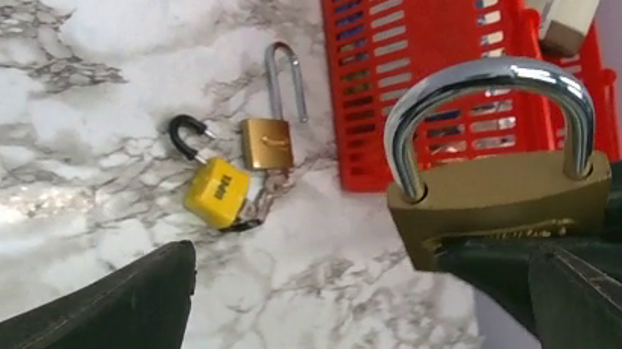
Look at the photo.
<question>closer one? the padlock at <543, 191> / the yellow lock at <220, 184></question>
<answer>Going with the padlock.</answer>
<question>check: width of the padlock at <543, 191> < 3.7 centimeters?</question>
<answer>no</answer>
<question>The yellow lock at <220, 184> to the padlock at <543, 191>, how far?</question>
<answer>About 34.1 centimeters, straight-line.</answer>
